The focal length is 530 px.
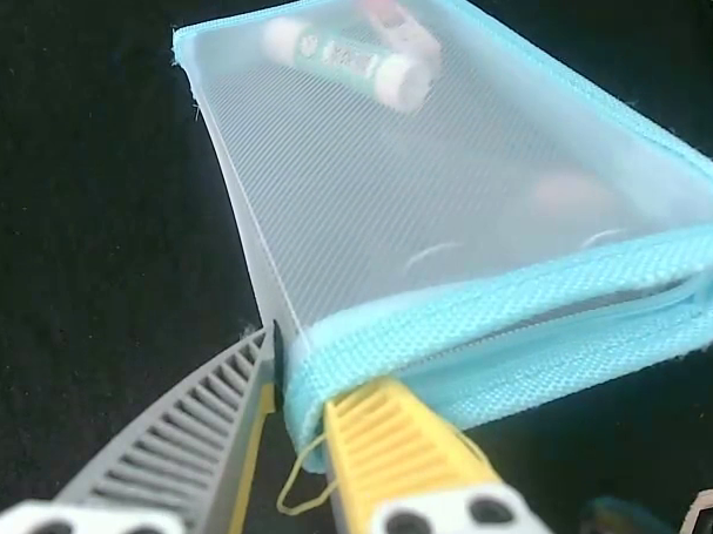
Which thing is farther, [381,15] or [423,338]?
[381,15]

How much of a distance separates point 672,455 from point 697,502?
0.027 metres

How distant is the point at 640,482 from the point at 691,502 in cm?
2.7

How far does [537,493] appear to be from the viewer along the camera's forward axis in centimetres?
26.7

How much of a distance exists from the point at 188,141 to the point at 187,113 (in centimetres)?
1.4

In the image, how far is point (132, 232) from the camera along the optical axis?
262mm

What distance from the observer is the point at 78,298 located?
0.855 feet

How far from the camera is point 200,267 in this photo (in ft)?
0.867

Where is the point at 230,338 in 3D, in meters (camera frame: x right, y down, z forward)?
(-0.062, 0.036, 0.264)

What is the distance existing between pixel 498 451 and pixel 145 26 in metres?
0.276

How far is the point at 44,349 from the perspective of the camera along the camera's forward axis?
26.2 centimetres

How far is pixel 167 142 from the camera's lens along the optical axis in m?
0.264

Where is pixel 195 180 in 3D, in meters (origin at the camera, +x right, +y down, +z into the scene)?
(-0.080, -0.043, 0.265)

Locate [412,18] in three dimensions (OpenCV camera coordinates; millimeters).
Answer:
(27, -119, 257)

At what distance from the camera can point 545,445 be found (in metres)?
0.267

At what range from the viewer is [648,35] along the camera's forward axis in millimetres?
273

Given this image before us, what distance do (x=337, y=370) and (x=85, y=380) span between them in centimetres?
19.9

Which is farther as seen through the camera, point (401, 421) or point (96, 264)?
point (96, 264)

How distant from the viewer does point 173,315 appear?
263 millimetres

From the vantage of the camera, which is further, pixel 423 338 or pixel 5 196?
pixel 5 196

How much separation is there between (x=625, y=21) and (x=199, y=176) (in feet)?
0.747
